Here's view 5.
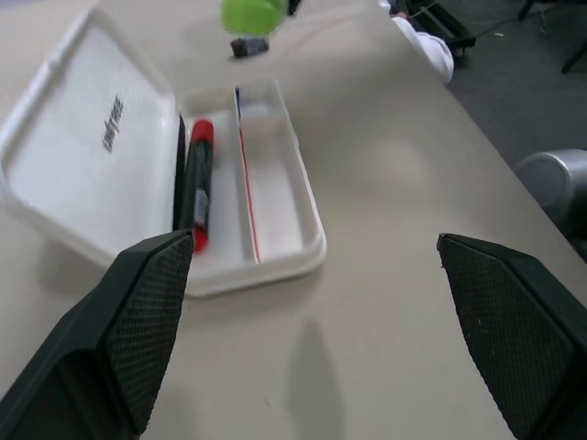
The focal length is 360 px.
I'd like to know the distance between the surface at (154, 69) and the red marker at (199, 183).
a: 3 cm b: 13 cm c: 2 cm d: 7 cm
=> b
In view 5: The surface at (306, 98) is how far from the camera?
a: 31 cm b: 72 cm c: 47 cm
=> a
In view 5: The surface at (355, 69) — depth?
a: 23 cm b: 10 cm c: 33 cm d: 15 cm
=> c
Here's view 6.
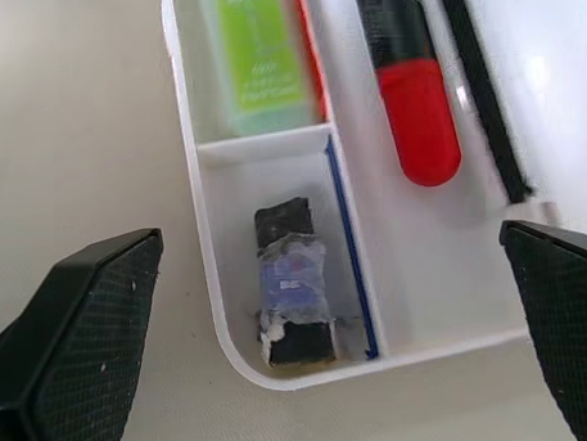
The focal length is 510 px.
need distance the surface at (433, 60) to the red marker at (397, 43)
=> 1 cm
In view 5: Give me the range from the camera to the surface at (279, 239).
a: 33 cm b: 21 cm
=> b
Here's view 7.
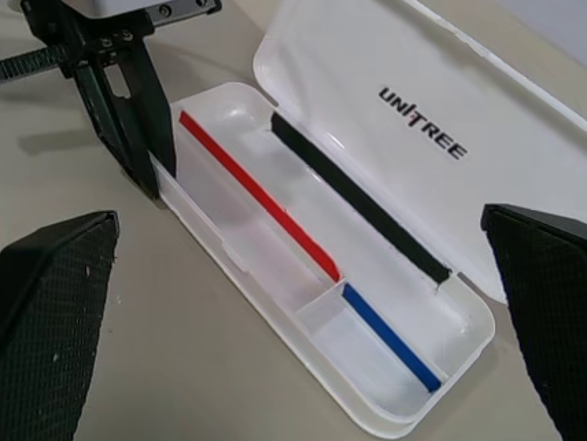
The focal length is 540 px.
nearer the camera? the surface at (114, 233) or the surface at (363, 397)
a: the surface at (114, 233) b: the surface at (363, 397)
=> a
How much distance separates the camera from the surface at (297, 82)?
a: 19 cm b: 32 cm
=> b
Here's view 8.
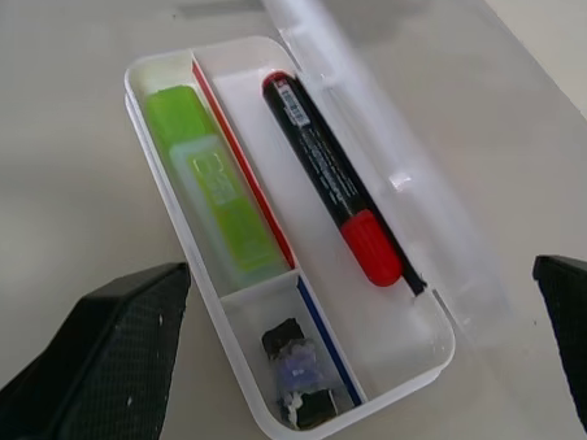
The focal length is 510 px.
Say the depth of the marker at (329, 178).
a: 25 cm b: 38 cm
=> a
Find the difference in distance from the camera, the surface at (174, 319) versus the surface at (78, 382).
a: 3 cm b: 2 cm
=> a
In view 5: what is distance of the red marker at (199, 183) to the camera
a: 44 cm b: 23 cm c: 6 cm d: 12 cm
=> b
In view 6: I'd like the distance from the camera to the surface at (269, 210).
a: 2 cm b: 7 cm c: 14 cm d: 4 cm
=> c
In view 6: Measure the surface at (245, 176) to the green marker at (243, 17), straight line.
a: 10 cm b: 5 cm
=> b
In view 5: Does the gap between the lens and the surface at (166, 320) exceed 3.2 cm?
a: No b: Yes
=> b
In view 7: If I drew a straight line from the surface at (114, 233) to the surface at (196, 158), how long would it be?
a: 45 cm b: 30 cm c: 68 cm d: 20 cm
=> d
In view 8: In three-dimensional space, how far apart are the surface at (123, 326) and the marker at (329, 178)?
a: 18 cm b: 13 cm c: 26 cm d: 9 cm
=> a
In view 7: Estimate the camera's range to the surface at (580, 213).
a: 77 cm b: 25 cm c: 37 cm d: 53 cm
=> b
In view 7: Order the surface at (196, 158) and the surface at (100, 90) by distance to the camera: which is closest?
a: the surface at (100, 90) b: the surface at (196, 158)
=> a
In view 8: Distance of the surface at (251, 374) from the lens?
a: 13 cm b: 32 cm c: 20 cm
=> c
